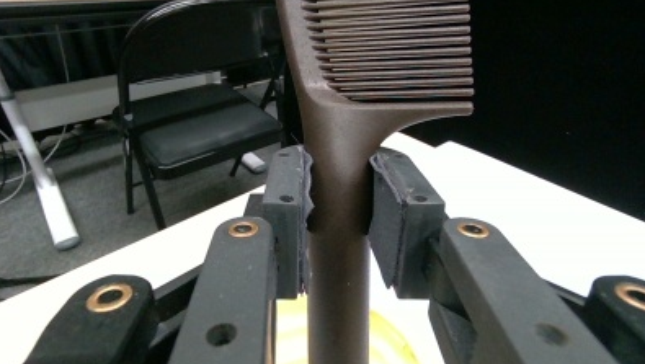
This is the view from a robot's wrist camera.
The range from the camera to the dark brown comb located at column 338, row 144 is 9.8 cm.
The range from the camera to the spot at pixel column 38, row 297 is 28.3 cm.
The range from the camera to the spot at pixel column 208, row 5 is 65.9 cm.
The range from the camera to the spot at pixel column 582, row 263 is 32.7 cm.
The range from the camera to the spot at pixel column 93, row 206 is 131.2 cm.
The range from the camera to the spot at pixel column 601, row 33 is 69.3 cm.
